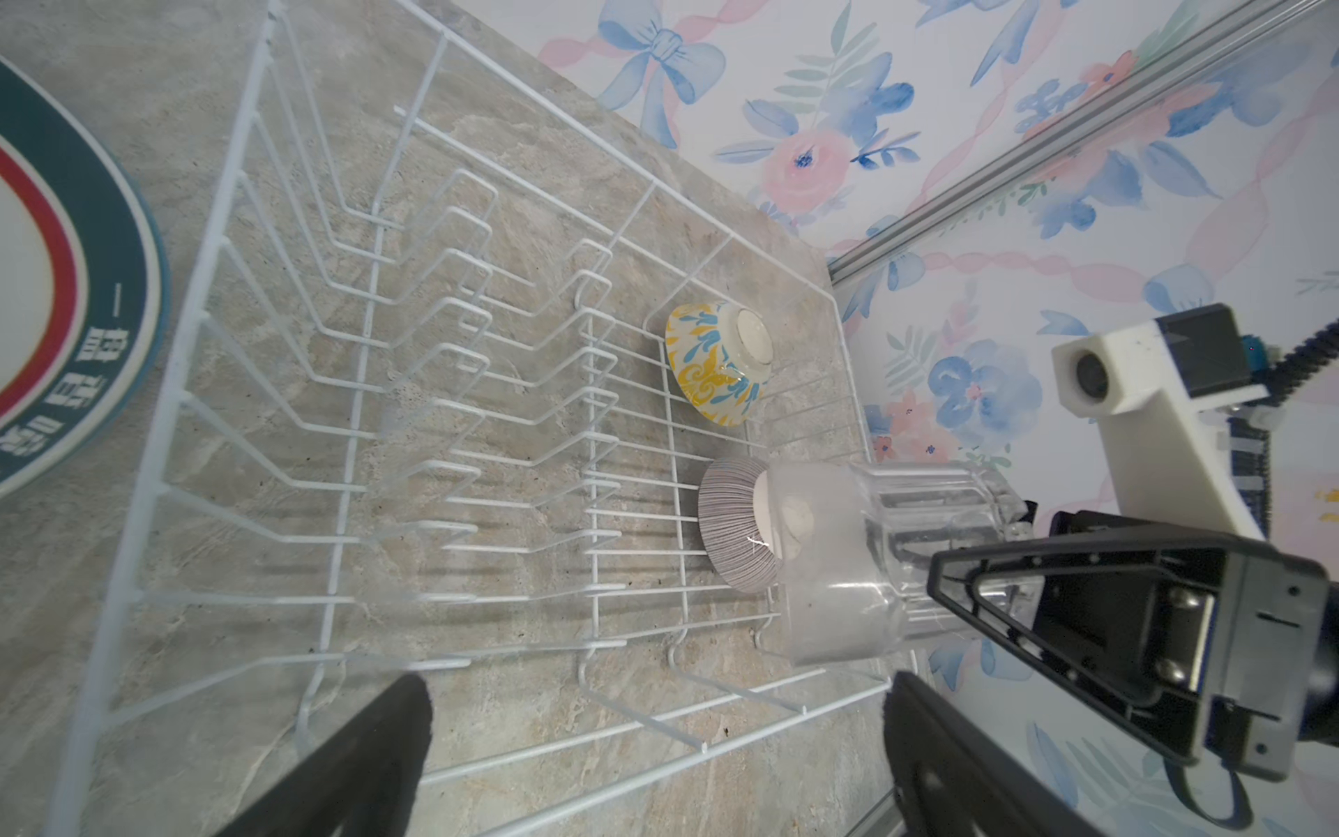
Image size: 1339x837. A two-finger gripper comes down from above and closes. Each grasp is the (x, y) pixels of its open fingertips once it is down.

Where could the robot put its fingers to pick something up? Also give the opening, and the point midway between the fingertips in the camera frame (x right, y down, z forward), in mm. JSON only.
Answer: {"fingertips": [[566, 617], [628, 610]], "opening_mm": 52, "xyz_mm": [-42, 120, 326]}

